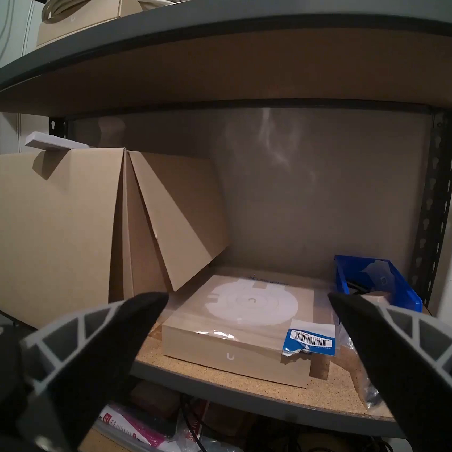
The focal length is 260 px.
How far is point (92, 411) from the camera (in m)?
0.066
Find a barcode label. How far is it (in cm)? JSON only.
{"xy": [306, 339], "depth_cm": 27.7}
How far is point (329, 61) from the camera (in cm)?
26.2
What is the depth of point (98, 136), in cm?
62.3
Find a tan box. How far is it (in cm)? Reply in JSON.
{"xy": [117, 3], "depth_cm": 27.9}
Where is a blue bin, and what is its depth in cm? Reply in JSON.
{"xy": [368, 273], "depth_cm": 46.5}
